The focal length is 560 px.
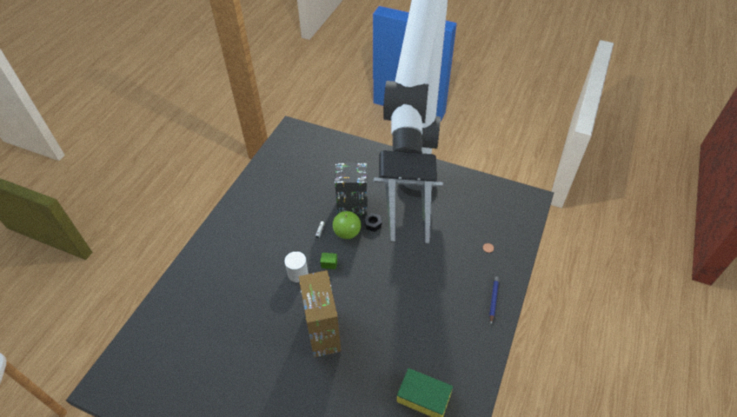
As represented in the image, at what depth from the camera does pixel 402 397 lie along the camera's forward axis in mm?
1053

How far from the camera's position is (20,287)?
7.706ft

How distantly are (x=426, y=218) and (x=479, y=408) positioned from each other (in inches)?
15.58

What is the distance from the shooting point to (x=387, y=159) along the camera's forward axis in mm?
1005

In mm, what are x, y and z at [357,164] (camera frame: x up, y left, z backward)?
(103, 26, -1308)

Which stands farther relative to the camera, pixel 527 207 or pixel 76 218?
pixel 76 218

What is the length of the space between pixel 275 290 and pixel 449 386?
433 mm

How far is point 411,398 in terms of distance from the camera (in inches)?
41.39

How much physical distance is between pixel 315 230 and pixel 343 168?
169 mm

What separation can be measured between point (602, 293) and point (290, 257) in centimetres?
158.4

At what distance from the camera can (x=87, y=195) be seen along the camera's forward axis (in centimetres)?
267.3

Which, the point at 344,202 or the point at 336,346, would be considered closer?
the point at 336,346

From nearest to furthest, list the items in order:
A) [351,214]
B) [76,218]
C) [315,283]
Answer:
[315,283] → [351,214] → [76,218]

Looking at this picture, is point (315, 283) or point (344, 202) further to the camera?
point (344, 202)

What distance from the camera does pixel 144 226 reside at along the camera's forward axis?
2.552m

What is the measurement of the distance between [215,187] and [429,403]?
1923mm

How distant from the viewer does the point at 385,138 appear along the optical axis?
2.905 m

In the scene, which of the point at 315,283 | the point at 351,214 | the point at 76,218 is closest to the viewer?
the point at 315,283

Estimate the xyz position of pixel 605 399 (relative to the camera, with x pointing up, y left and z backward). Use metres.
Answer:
(-0.693, -0.861, -2.025)

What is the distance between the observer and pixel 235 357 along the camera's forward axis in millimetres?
1144

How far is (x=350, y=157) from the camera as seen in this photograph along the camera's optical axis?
59.29 inches

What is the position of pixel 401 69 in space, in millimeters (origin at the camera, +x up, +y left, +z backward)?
(264, -63, -1055)

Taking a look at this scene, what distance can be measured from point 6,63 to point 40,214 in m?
0.709
